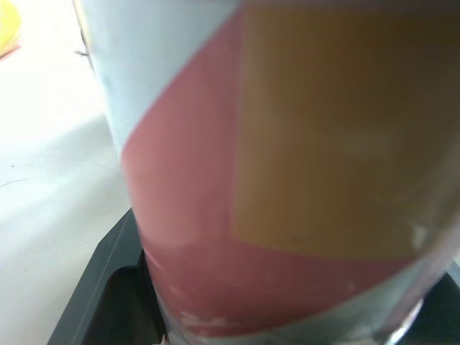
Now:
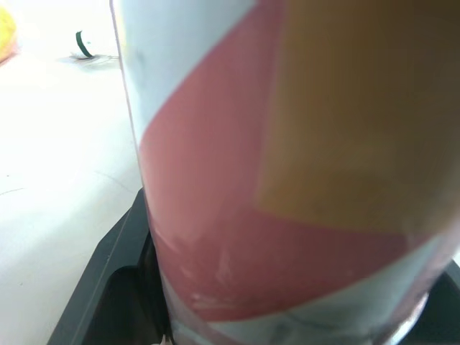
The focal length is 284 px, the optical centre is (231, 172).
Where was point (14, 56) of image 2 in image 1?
[18, 49]
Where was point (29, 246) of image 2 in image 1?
[30, 237]
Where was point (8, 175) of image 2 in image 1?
[9, 166]
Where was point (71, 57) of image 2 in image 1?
[75, 52]
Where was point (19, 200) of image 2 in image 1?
[19, 192]
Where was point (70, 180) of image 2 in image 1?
[72, 173]
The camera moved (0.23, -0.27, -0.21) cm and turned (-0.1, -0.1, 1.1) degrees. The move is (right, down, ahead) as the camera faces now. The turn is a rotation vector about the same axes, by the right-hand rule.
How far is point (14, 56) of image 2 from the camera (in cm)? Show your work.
In image 1: (18, 49)
Lens distortion: small
Without the rotation = (18, 49) rotated by (0.1, 0.1, -1.1) degrees = (16, 53)
Shift in y = 53 - 56 = -3 px, too small to triangulate
Estimated depth ≈ 30.8 cm
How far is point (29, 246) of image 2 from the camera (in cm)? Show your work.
In image 1: (30, 237)
Lens distortion: small
Without the rotation = (30, 237) rotated by (0.1, 0.1, -1.1) degrees = (32, 240)
Shift in y = 240 - 246 = -6 px, too small to triangulate
Estimated depth ≈ 10.9 cm
